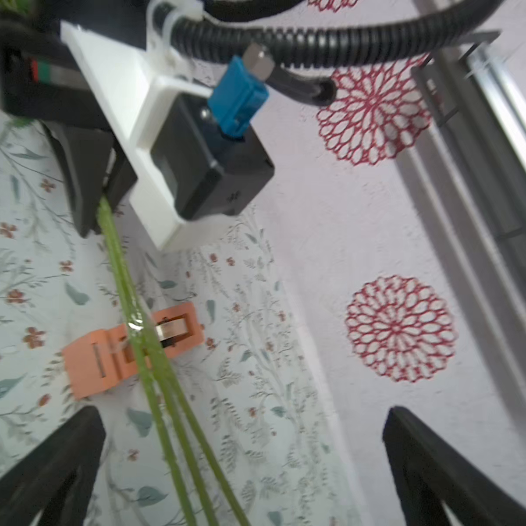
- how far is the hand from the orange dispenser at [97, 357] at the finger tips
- 17.8 centimetres.
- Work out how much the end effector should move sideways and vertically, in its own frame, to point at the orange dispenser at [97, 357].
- Left 11.7 centimetres, down 7.9 centimetres.
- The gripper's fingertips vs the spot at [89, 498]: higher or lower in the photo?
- Higher.
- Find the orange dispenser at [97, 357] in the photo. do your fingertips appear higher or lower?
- Lower.
